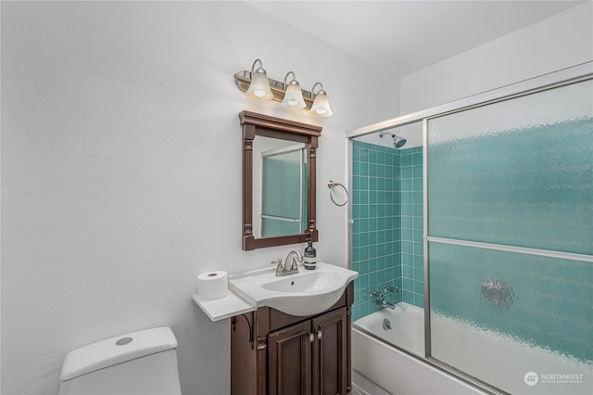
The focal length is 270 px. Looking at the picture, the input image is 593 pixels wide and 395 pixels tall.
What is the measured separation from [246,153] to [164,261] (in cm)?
72

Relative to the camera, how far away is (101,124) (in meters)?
1.17

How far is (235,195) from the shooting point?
5.07 ft

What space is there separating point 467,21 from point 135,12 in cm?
203

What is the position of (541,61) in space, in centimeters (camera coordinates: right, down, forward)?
(167, -92, 181)

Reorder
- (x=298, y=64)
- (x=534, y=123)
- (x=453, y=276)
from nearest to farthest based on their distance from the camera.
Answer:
(x=534, y=123) → (x=453, y=276) → (x=298, y=64)

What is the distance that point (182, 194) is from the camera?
137 centimetres

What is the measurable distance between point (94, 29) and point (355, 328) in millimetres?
2379

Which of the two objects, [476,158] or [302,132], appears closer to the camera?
[476,158]

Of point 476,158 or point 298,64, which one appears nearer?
point 476,158

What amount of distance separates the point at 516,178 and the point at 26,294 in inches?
87.0

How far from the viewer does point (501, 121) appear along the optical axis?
1.37 m

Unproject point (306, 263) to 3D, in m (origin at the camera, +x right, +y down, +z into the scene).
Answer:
(0.06, 0.43, 1.74)

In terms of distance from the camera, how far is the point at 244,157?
1.56 metres

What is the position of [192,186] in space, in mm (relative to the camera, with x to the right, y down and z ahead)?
(-546, -56, 1398)

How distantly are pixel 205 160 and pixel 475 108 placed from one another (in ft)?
4.91

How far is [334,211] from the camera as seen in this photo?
6.77ft

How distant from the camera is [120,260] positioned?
1.21 meters

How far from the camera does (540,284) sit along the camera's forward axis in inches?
49.9

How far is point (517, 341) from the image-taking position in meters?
1.35

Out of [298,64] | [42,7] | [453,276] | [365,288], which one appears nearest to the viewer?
[42,7]

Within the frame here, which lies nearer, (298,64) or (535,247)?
(535,247)

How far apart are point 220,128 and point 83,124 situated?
1.97 ft
